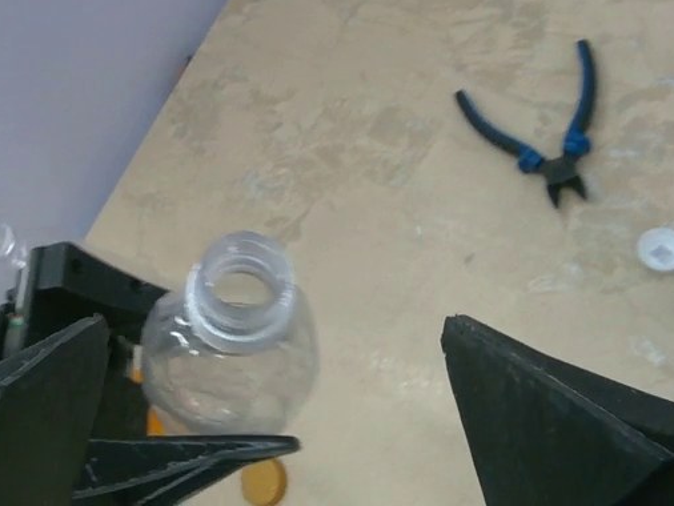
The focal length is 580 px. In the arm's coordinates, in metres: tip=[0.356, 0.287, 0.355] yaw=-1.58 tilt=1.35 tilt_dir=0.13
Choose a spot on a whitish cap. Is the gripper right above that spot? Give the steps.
Whitish cap: pixel (664, 249)
Spot straight below the gripper: (539, 475)
Error right in the picture ≈ 0.119 m
Error up in the picture ≈ 0.135 m
Picture right, in the arm's axes = (cos(yaw), sin(yaw)) = (cos(-1.58), sin(-1.58)) = (-0.009, -1.000)
Picture up, in the arm's axes = (-sin(yaw), cos(yaw)) = (1.000, -0.009)
Move = error right × picture right + error up × picture up = 0.119 × (-0.009, -1.000) + 0.135 × (1.000, -0.009) = (0.134, -0.120) m
Target = tip + move = (0.356, 0.287) + (0.134, -0.120) = (0.490, 0.167) m
Distance to move = √(0.134² + (-0.120)²) = 0.180 m
Lined up (within 0.02 m)? 0.180 ≥ 0.02, so no
